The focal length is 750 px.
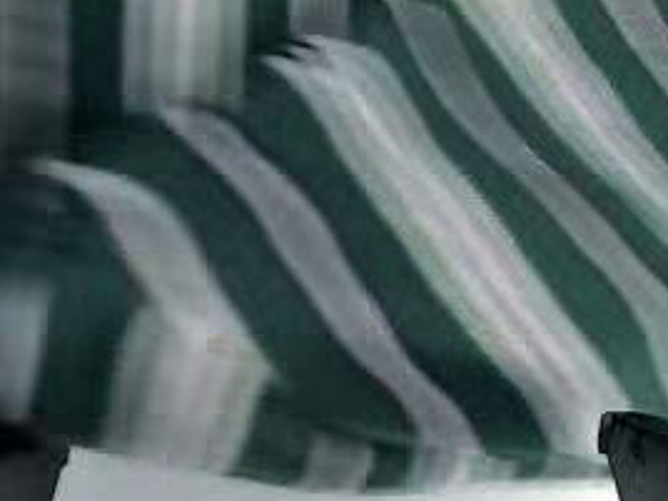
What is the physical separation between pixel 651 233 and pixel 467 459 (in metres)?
0.05

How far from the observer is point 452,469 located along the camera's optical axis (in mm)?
108

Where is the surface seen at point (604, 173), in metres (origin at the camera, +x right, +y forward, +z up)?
(0.045, 0.128, 0.013)

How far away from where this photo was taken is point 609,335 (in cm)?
11.7

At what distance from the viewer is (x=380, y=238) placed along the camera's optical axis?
4.61 inches

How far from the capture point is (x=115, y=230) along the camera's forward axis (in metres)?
0.10

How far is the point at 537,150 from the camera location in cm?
12.7

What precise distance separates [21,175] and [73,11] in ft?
0.08

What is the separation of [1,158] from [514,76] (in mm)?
81

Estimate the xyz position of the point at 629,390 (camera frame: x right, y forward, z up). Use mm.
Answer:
(46, 115, -22)

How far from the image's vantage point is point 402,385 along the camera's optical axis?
0.11 metres

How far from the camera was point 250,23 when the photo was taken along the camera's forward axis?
0.406 ft

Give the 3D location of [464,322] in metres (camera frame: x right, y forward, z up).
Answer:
(0.020, 0.114, -0.011)

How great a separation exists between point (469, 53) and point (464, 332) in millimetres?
48

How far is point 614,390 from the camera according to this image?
0.377 feet

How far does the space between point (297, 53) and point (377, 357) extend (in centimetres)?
5.0

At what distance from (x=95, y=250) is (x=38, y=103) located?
0.03m

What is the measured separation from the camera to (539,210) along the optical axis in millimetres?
123
